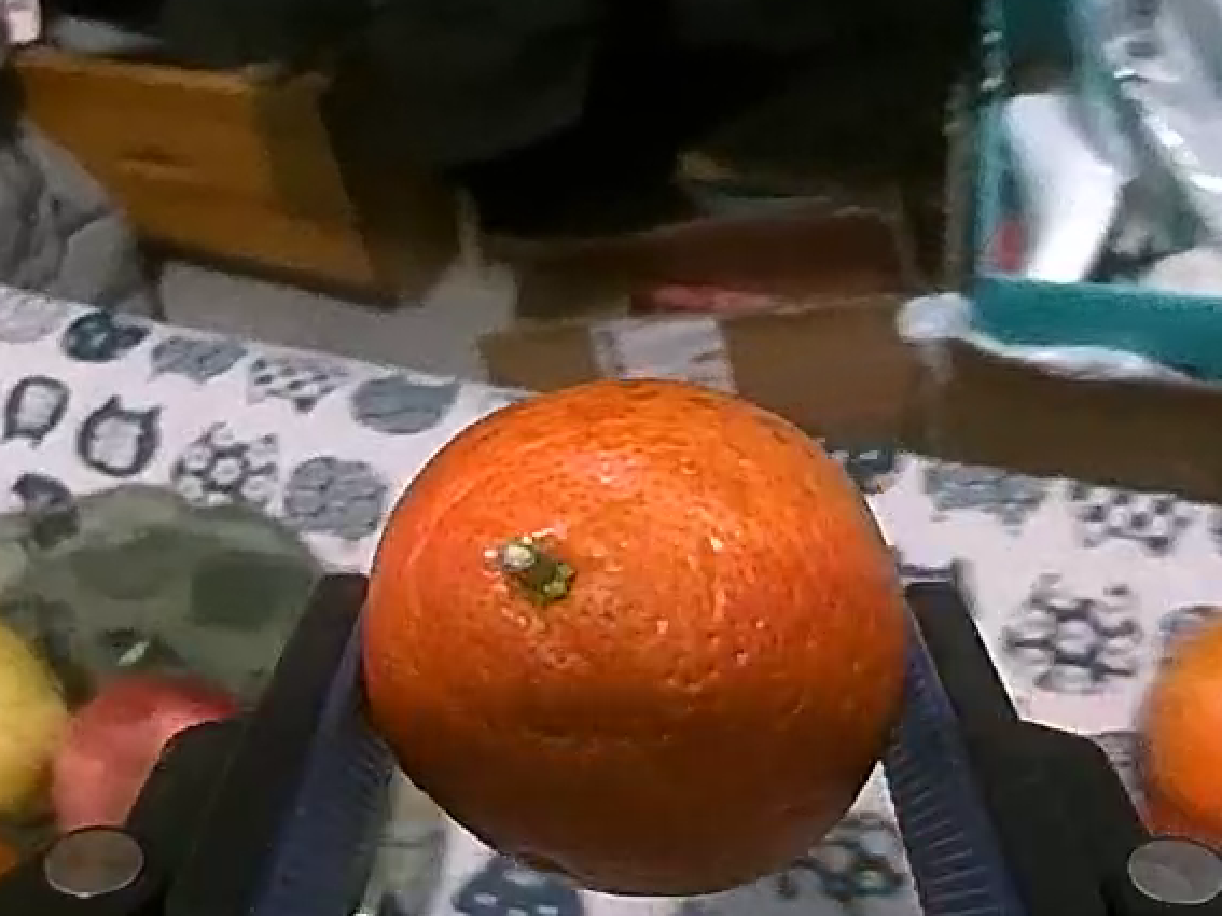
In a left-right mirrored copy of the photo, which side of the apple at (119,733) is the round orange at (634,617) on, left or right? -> Left
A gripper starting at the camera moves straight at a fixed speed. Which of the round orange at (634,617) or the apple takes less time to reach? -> The round orange
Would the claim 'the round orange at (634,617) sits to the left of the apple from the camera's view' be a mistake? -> Yes
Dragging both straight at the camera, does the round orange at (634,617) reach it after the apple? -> No
